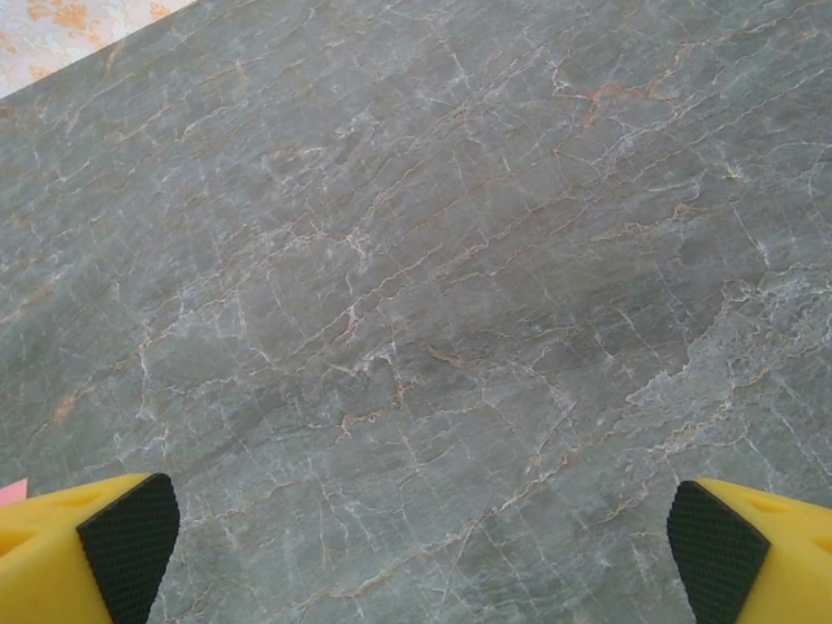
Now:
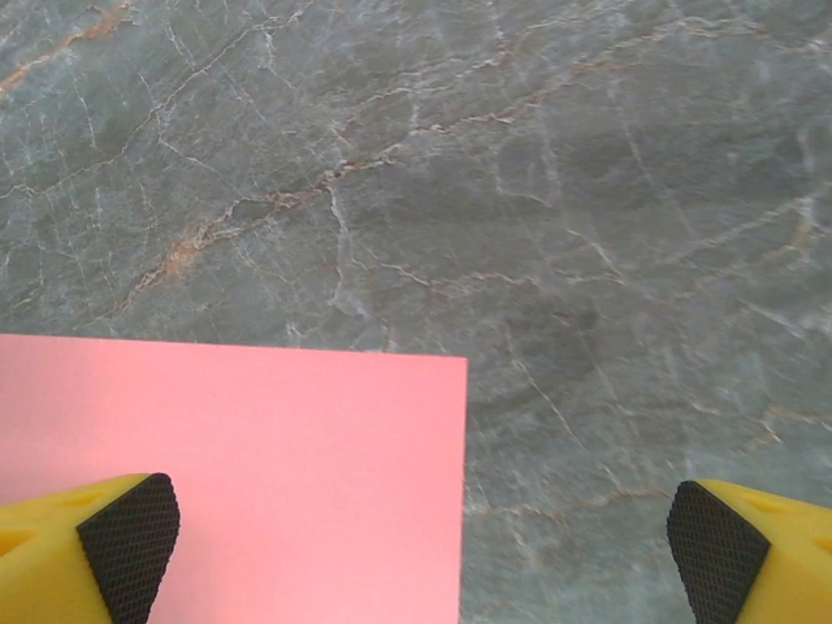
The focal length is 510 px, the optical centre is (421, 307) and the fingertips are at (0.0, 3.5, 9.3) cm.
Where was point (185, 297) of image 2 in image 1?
[61, 433]
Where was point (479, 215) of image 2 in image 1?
[209, 350]
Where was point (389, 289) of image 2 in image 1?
[166, 401]
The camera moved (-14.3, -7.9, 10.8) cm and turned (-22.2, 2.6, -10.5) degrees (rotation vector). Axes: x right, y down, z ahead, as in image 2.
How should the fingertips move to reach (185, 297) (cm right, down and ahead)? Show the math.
Match in image 1: (61, 433)
Lens distortion: small
Without the rotation = (61, 433) rotated by (22.2, -2.6, 10.5) degrees = (24, 161)
Parallax in x = 24 - 185 = -161 px
Pixels from centre = 24 - 421 = -397 px
Depth = (focal length * move right - pixels from centre * move ahead) / parallax = (510 * (-14.3) - (-397) * 10.8) / (-161) = (-7293 - (-4287.6)) / (-161) = -3005.4 / (-161) = 18.7 cm
Right of the camera = (x - centre x) * depth / focal length = (185 - 421) * 18.7 / 510 = -8.7 cm
Down from the camera = (y - centre y) * depth / focal length = (297 - 307) * 18.7 / 510 = -0.4 cm
From the fingertips = (right, down, depth) - fingertips = (-8.7, -0.4, 18.7) - (0.0, 3.5, 9.3) = (-8.7, -3.9, 9.4) cm
Is that point where the fingertips would close? no
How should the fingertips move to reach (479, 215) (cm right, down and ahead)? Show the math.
Match in image 1: (209, 350)
Lens distortion: small
Without the rotation = (209, 350) rotated by (22.2, -2.6, 10.5) degrees = (182, 101)
Parallax in x = 182 - 479 = -297 px
Pixels from centre = 182 - 421 = -239 px
Depth = (focal length * move right - pixels from centre * move ahead) / parallax = (510 * (-14.3) - (-239) * 10.8) / (-297) = (-7293 - (-2581.2)) / (-297) = -4711.8 / (-297) = 15.9 cm
Right of the camera = (x - centre x) * depth / focal length = (479 - 421) * 15.9 / 510 = 1.8 cm
Down from the camera = (y - centre y) * depth / focal length = (215 - 307) * 15.9 / 510 = -2.9 cm
From the fingertips = (right, down, depth) - fingertips = (1.8, -2.9, 15.9) - (0.0, 3.5, 9.3) = (1.8, -6.4, 6.6) cm
Is that point where the fingertips would close? no
